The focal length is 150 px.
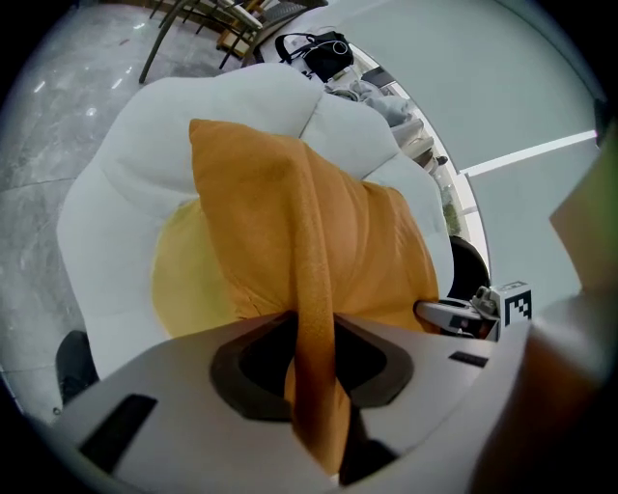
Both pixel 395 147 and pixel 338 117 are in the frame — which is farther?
pixel 395 147

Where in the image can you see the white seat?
(106,203)

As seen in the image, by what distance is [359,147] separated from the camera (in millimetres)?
289

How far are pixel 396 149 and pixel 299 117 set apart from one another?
10.34 inches

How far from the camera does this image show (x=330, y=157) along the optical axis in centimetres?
29.0

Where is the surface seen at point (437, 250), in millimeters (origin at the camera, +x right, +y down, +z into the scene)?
(345, 16, 317)

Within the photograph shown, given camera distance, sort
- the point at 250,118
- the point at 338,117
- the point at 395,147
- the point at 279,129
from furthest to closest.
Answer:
the point at 395,147
the point at 338,117
the point at 279,129
the point at 250,118

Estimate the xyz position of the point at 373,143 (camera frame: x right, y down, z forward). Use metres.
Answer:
(0.152, -0.243, 0.291)

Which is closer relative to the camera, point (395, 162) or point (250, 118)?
point (250, 118)

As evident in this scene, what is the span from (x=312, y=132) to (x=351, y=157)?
102mm

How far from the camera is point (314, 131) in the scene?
0.27 m

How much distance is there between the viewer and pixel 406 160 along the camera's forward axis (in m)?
0.32

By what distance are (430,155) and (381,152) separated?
0.28 m

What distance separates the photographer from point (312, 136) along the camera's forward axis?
27.3 centimetres

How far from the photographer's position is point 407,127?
0.36 m

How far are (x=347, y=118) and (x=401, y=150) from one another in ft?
0.60

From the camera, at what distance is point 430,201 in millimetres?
317

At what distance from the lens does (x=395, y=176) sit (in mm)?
319
